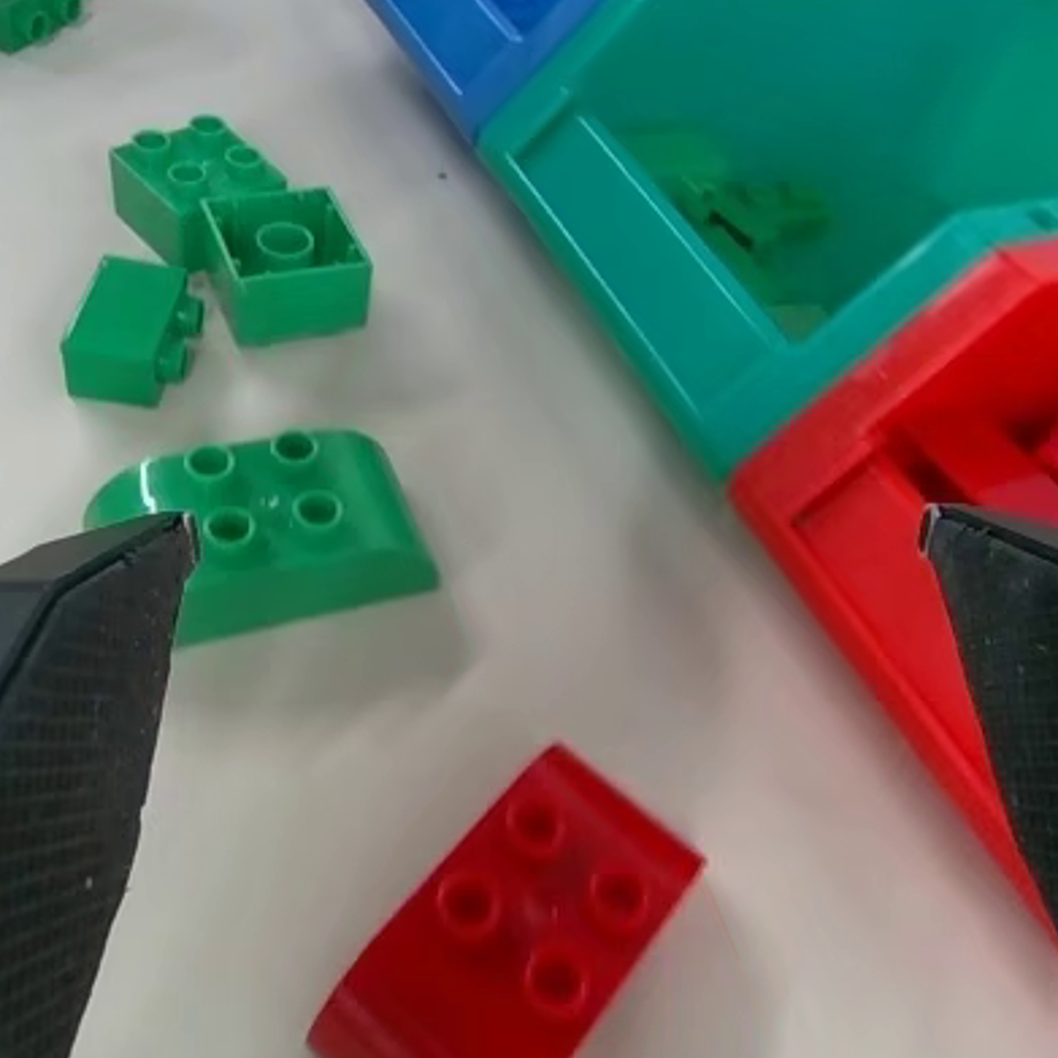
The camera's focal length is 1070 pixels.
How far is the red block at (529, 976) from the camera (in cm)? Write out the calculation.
True span ~ 3.0 cm
Edges: (417, 889), (594, 1027)
Span in pixels = sqrt((594 - 417)**2 + (1027 - 889)**2) = 224 px
Distance = focal length * true span / span in pixels = 1070 * 3.0 / 224 = 14.3 cm
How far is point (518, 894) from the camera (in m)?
0.15
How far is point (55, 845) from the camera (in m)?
0.07
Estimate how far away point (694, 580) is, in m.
0.22
